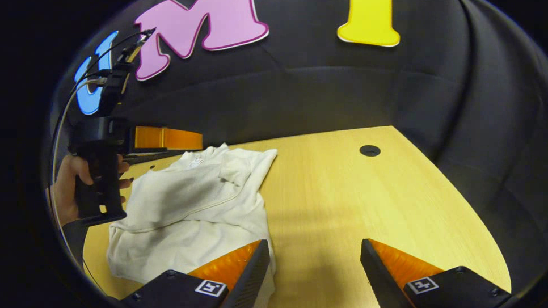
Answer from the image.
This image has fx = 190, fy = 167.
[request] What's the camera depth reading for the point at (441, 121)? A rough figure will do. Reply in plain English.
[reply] Maybe 0.38 metres.
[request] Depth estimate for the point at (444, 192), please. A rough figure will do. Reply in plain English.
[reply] Around 0.22 metres.
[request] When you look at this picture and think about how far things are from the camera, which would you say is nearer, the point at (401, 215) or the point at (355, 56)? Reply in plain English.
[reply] Pretty sure it's the point at (401, 215).
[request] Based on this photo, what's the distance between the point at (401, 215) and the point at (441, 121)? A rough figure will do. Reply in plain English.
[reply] Roughly 0.43 metres.
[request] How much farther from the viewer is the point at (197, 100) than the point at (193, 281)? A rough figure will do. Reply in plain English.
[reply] Estimated 0.38 metres.
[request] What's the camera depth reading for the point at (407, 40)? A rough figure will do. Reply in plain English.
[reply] Somewhere near 0.27 metres.
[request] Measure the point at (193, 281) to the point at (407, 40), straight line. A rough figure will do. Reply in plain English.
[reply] ~0.58 metres
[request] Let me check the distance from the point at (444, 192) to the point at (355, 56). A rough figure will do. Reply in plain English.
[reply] 0.39 metres or so.
